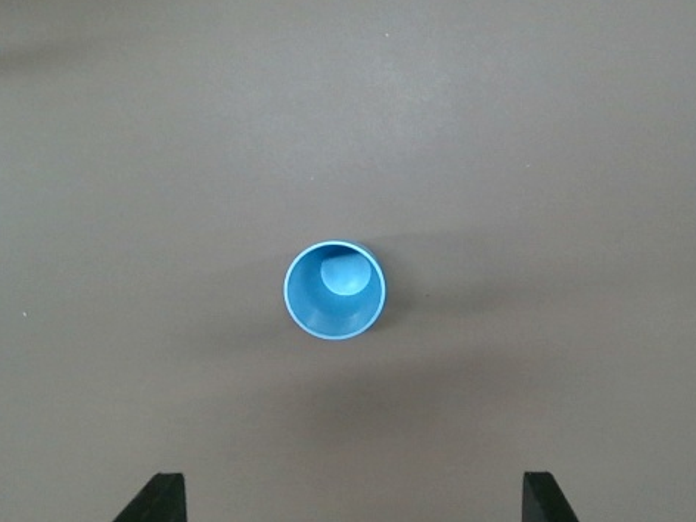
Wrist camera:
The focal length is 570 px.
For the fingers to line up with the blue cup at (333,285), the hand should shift 1.8 inches to the left.
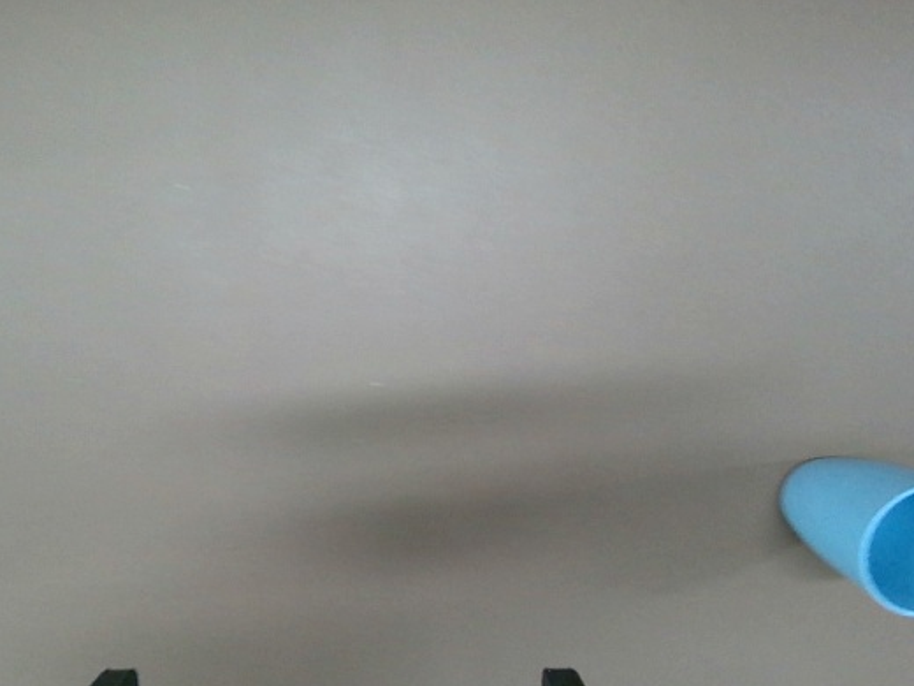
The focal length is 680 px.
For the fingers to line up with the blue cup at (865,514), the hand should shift 11.3 inches to the right.
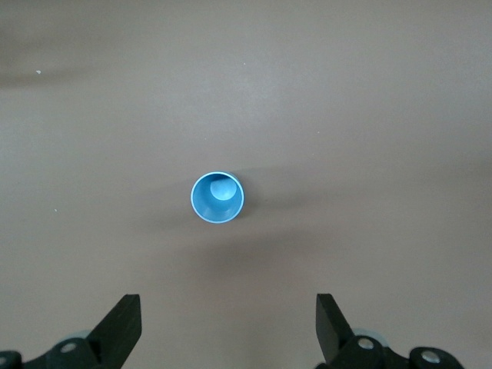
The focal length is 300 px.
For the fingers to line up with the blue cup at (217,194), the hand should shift 1.8 inches to the left.
